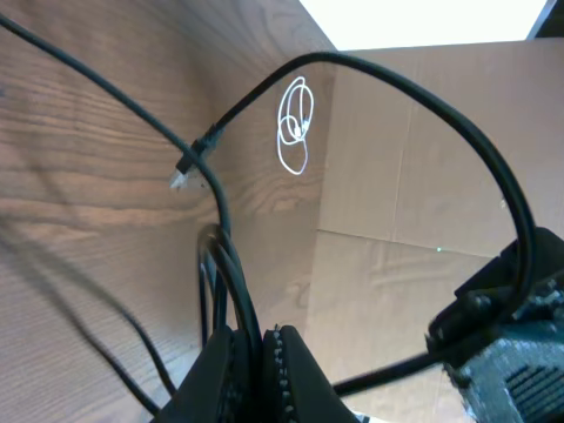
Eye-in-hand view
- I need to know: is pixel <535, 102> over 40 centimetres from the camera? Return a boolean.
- True
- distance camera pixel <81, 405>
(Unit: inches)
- 12.5 inches or so.
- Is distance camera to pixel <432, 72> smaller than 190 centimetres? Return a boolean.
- True
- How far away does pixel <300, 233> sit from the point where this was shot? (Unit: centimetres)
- The depth is 79.6 centimetres.
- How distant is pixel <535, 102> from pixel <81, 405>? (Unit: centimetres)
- Around 84.4 centimetres.
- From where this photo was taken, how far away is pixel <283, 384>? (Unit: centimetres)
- 7.0 centimetres, roughly.
